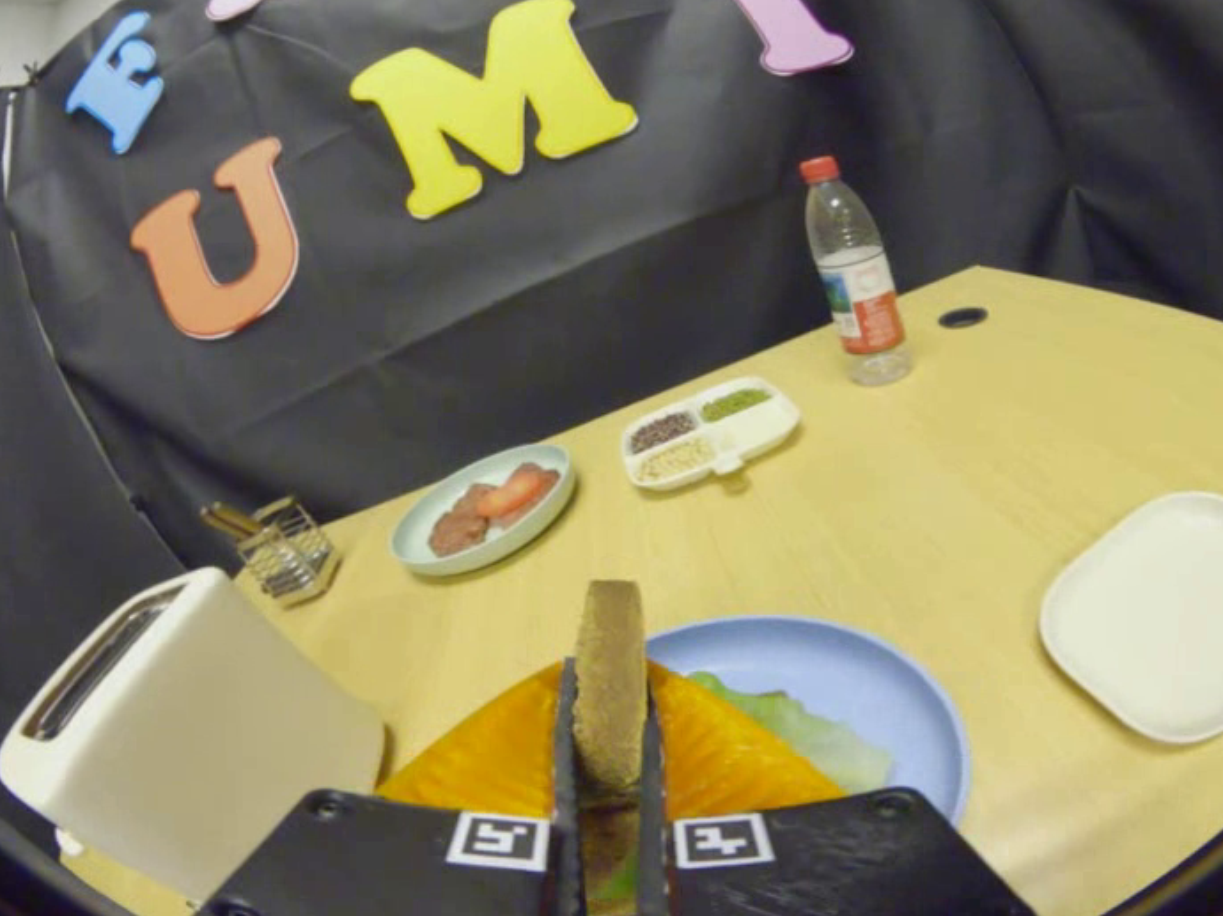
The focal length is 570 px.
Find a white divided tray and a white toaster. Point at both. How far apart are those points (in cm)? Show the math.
White divided tray: pixel (741, 434), depth: about 49.7 cm
White toaster: pixel (222, 723), depth: about 16.1 cm
Difference in the image plane: about 30.8 cm
Depth difference = 49.7 - 16.1 = 33.6 cm
Distance = sqrt(difference in the image plane^2 + depth difference^2) = sqrt(30.8^2 + 33.6^2) = 45.6 cm
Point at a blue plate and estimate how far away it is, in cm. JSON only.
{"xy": [819, 661], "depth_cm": 22.6}
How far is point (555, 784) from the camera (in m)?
0.08
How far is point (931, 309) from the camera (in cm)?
62.1
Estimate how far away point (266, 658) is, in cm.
21.6
